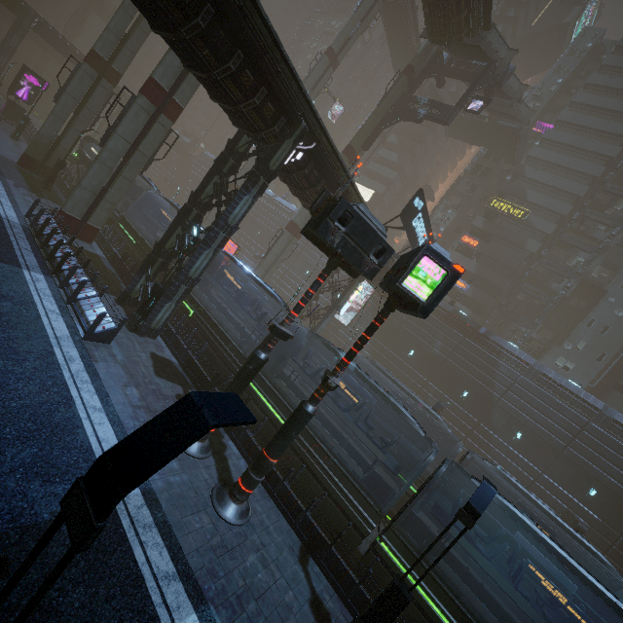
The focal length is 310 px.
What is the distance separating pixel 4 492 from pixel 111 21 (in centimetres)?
3015

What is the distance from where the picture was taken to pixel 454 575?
9461 millimetres

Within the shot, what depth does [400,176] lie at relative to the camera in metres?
56.7

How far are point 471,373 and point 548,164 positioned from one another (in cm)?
3279

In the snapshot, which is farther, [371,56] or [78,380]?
[371,56]

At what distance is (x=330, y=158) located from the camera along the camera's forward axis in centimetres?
1531

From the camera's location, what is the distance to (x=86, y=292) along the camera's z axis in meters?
13.2

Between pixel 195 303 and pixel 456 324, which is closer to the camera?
pixel 195 303

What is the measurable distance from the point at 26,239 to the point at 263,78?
528 inches

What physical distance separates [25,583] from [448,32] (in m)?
35.2

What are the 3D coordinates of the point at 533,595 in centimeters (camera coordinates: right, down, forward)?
(943, 1203, 1320)

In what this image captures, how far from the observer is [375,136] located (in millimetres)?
30156

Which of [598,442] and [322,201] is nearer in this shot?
[322,201]

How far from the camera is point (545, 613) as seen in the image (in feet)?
28.7

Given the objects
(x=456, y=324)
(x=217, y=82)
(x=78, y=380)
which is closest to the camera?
(x=78, y=380)

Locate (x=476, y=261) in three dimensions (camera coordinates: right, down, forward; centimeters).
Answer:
(2309, -702, 4359)

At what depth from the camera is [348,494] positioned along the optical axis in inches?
440

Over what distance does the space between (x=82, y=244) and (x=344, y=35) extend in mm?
35106

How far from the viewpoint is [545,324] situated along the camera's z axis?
44.2m

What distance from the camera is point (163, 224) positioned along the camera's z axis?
70.2 feet

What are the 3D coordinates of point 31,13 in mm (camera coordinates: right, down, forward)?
(-38127, -40647, 42438)

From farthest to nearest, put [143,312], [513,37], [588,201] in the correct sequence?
[513,37] > [588,201] > [143,312]

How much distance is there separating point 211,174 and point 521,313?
147ft
